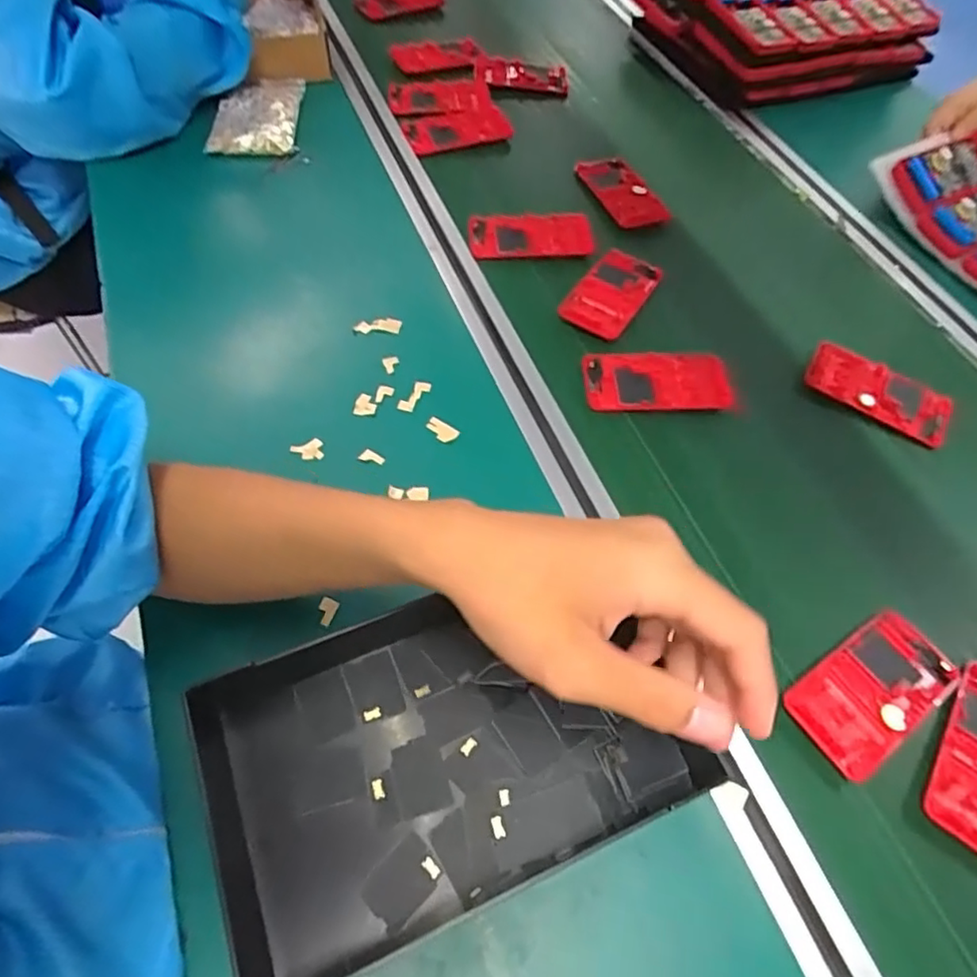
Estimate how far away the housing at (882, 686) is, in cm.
41.5
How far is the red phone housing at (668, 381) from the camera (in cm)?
55.2
